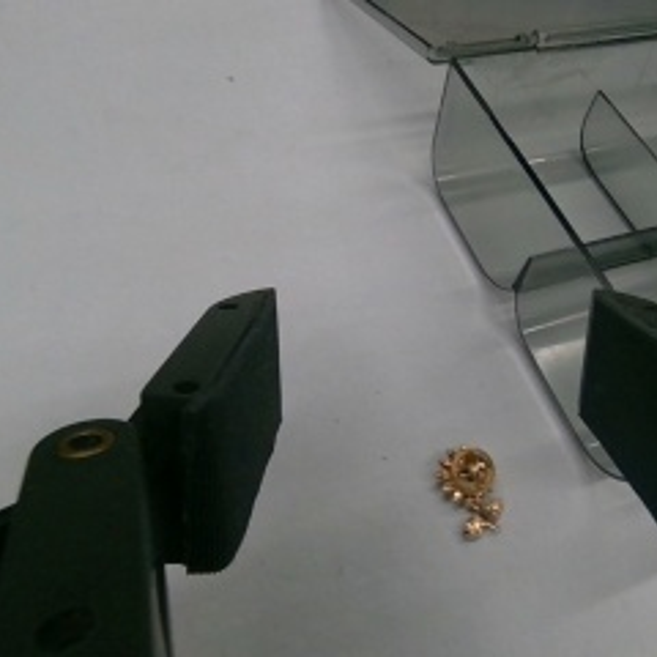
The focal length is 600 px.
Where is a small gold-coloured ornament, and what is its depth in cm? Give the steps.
Location: (466, 491)
Edge pixels: (452, 449), (492, 530)
Size in pixels = √((492 − 452)² + (530 − 449)²) = 90 px
True size ≈ 2.2 cm
Depth = focal length × true size / size in pixels = 600 × 2.2 / 90 = 14.7 cm
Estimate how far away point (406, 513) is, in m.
0.146
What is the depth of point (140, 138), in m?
0.197
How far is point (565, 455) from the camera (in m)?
0.159
